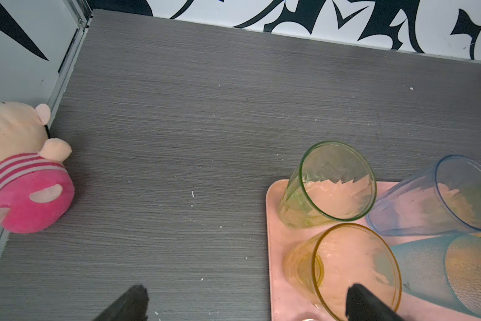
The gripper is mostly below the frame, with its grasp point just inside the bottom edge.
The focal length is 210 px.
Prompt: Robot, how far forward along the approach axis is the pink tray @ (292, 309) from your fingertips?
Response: 12.4 cm.

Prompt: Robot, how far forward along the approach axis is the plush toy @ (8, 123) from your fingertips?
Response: 21.2 cm.

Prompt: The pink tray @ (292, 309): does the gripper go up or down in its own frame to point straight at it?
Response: Down.

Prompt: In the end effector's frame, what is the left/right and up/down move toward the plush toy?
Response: Left: 30.1 cm, up: 2.7 cm.

